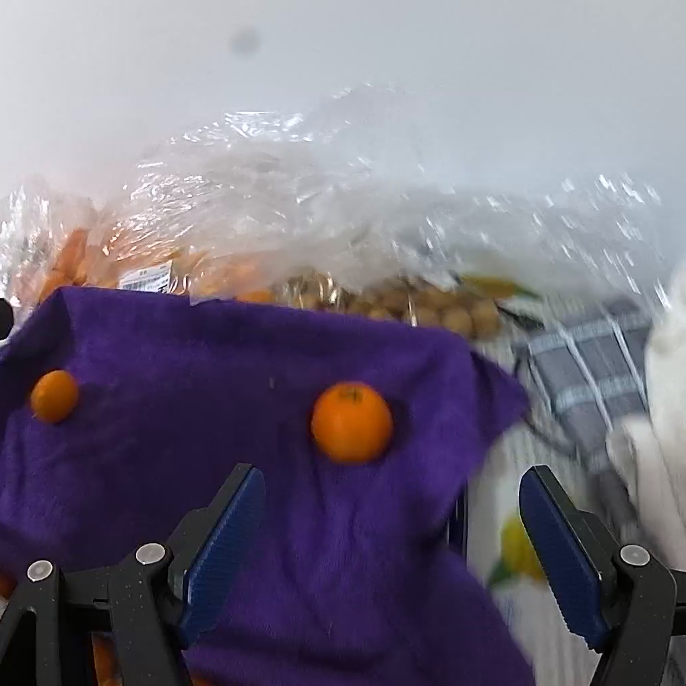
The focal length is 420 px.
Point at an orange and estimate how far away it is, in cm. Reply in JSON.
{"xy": [352, 418], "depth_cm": 20.4}
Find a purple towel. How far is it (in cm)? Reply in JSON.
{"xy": [352, 622], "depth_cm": 15.9}
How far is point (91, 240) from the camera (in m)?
0.27
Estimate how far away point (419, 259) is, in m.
0.23
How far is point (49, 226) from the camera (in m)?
0.26
